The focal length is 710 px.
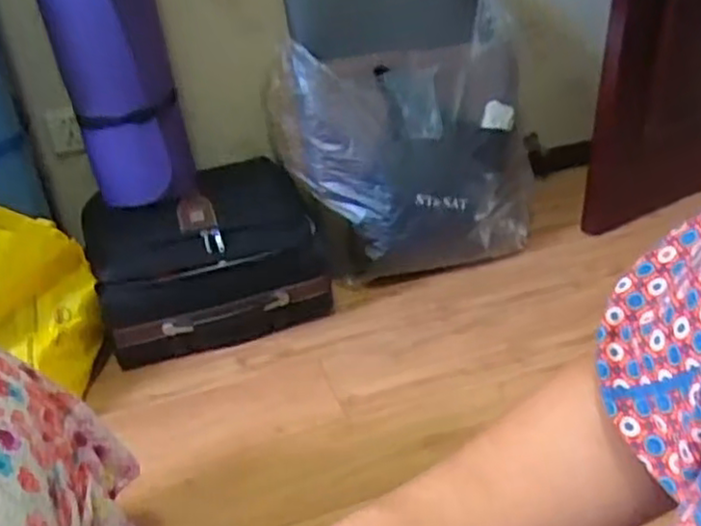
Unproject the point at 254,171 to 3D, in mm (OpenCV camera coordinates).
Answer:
(-212, -201, 1572)

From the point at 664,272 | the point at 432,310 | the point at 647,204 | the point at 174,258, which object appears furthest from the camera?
the point at 647,204

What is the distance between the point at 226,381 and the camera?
4.341ft

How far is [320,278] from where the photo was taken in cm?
140.6

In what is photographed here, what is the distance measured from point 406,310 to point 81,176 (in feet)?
2.597

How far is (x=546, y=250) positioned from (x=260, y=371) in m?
0.709

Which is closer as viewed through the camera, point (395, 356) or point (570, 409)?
point (570, 409)

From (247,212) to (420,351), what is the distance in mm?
436

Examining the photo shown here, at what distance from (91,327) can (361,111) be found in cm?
68.2

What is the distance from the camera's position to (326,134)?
151.0cm

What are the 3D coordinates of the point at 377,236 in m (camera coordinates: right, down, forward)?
(0.060, -0.058, 1.546)

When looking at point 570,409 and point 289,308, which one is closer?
point 570,409

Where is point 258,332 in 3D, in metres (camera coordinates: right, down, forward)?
(-0.180, 0.137, 1.392)

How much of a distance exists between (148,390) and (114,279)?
209 mm

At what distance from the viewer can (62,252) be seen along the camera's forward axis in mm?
1267

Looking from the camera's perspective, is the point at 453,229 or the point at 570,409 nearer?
the point at 570,409

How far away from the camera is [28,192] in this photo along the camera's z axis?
1.342m

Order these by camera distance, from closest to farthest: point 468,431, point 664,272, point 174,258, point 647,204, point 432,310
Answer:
point 664,272
point 468,431
point 174,258
point 432,310
point 647,204

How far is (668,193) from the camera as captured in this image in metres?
1.726

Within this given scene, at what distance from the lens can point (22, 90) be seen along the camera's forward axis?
1535 mm

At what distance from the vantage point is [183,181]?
140.7 centimetres

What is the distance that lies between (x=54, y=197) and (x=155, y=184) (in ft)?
1.588

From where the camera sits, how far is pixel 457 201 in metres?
1.511
